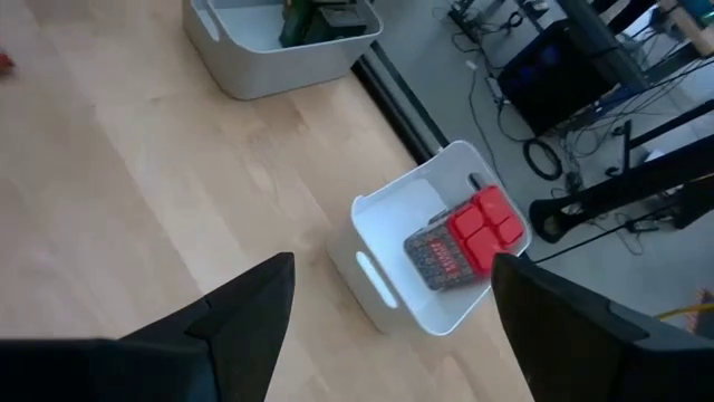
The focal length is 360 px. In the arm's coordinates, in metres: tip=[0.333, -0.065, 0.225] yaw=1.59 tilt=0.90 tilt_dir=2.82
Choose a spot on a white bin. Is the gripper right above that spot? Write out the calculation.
White bin: at (393, 212)
Spot straight below the gripper: (261, 342)
Error right in the image ≈ 0.134 m
Error up in the image ≈ 0.148 m
Image right, in the arm's axes = (cos(yaw), sin(yaw)) = (cos(1.59), sin(1.59)) = (-0.019, 1.000)
Image up, in the arm's axes = (-sin(yaw), cos(yaw)) = (-1.000, -0.019)
Move = error right × image right + error up × image up = 0.134 × (-0.019, 1.000) + 0.148 × (-1.000, -0.019) = (-0.151, 0.131) m
Target = tip + move = (0.333, -0.065) + (-0.151, 0.131) = (0.182, 0.066) m
Distance to move = √((-0.151)² + 0.131²) = 0.200 m
Lined up (within 0.02 m)? 0.200 ≥ 0.02, so no
